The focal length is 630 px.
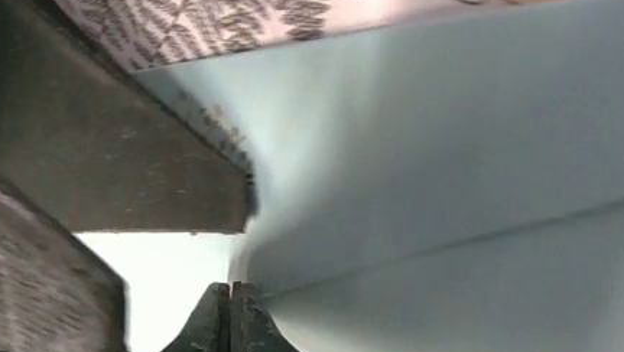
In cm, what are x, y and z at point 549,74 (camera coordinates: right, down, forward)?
(3.1, -1.3, 8.9)

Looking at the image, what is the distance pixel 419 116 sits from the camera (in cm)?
10.4

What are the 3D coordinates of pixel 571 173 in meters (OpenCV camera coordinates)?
(0.036, 0.000, 0.092)

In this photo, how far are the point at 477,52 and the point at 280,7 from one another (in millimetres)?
37

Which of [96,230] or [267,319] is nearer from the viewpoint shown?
[267,319]

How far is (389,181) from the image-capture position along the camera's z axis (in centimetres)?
11.3

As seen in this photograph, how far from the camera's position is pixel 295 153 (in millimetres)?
125

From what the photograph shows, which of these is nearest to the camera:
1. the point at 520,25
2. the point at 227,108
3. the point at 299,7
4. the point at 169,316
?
the point at 520,25

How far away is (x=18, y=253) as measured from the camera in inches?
2.65

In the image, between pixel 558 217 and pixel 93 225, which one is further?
pixel 93 225

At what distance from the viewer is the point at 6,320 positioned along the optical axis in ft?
0.228

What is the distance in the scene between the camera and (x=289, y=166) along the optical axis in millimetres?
127

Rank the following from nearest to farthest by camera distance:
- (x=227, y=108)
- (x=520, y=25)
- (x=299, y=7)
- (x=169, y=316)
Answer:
1. (x=520, y=25)
2. (x=299, y=7)
3. (x=227, y=108)
4. (x=169, y=316)

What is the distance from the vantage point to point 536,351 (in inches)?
4.21

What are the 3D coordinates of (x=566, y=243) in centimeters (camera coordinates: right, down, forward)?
(3.7, 1.0, 9.7)

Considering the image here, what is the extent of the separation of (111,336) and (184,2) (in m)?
0.079

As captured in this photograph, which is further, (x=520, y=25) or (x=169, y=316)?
(x=169, y=316)

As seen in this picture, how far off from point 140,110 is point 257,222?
0.036m

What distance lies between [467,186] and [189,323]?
0.053 meters

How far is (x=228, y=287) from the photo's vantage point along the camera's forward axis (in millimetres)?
138

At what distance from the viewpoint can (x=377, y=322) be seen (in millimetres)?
128
